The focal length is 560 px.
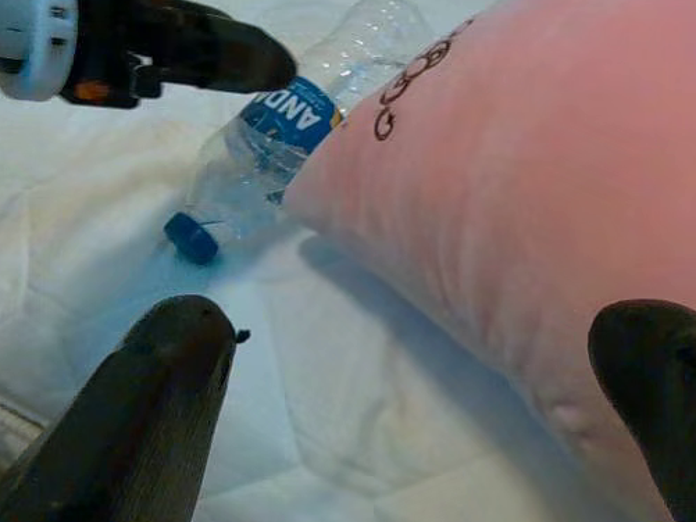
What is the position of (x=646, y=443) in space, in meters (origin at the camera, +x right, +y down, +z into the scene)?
(0.047, 0.029, 0.086)

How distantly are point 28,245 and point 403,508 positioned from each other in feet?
0.85

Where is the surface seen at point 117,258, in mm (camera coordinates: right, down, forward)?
(-128, -1, 321)

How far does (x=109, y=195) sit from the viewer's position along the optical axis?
35.0 cm

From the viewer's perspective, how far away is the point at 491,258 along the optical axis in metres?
0.16

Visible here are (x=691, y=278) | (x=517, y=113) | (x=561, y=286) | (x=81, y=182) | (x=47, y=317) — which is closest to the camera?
(x=691, y=278)

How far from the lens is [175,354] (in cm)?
7.7

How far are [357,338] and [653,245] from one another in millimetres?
158

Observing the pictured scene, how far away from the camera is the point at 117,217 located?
0.34 metres

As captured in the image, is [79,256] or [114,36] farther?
[79,256]

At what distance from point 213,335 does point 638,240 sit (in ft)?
0.31

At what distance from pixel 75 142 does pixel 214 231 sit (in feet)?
0.50

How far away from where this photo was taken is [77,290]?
31.5 centimetres

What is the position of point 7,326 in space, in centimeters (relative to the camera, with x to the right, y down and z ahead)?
(-18.6, 3.6, 31.7)

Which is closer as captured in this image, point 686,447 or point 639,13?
point 686,447

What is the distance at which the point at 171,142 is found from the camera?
0.37 meters

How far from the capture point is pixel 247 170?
31.6 cm

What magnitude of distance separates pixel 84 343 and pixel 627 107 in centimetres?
27.5

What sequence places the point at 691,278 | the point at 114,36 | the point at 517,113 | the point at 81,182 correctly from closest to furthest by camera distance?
1. the point at 691,278
2. the point at 517,113
3. the point at 114,36
4. the point at 81,182

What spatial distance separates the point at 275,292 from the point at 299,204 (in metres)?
0.05

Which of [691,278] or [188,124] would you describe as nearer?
[691,278]

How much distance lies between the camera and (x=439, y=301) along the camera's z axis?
19.3 cm

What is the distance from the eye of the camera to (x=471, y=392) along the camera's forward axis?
0.780 ft
